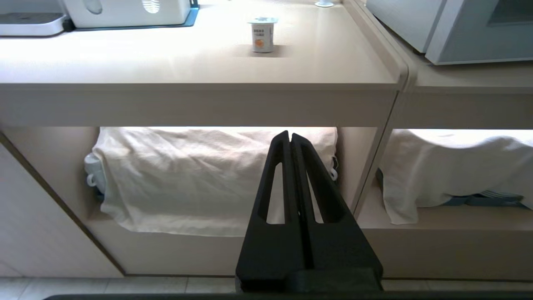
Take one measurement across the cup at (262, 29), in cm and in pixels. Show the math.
Real size ~ 6.7 cm
Edges: (262, 17), (262, 52)
Size in the image = 52 - 17 = 35 px
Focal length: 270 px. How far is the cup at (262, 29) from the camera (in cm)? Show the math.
Depth = focal length * real size / size in the image = 270 * 6.7 / 35 = 51.7 cm
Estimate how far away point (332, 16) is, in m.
0.746
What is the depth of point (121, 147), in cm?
82.7
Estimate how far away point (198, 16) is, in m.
0.759
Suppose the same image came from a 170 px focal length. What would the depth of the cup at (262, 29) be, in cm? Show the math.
Depth = focal length * real size / size in the image = 170 * 6.7 / 35 = 32.5 cm
